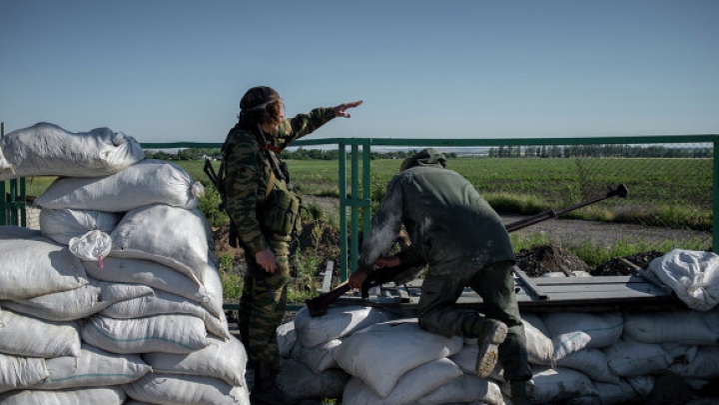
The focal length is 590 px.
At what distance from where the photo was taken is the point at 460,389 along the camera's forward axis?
3.46m

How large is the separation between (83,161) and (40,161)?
24 cm

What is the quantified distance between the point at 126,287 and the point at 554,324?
9.07 feet

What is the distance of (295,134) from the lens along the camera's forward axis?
4.11 meters

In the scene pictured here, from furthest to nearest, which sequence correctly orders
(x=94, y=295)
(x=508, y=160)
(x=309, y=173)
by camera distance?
(x=309, y=173)
(x=508, y=160)
(x=94, y=295)

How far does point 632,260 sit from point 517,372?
322cm

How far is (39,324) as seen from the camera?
3154 millimetres

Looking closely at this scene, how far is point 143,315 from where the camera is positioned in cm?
327

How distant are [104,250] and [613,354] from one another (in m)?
3.33

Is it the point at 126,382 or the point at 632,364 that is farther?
the point at 632,364

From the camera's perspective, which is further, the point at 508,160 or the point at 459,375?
the point at 508,160

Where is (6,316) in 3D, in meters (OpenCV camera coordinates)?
(-1.87, 0.60, 3.12)

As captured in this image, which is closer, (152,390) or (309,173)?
(152,390)

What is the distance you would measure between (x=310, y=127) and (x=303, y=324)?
4.45ft

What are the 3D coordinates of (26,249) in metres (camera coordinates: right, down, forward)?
(-1.83, 0.26, 3.23)

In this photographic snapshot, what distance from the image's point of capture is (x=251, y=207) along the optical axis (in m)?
3.49

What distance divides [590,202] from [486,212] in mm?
1372

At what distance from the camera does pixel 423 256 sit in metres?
3.56

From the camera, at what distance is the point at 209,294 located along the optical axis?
3352mm

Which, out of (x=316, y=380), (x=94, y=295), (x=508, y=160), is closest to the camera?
(x=94, y=295)

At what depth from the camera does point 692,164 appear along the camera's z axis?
507 cm

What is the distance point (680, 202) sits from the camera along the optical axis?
6.05m

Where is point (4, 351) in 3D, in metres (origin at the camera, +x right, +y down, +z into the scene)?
(-1.85, 0.77, 3.06)
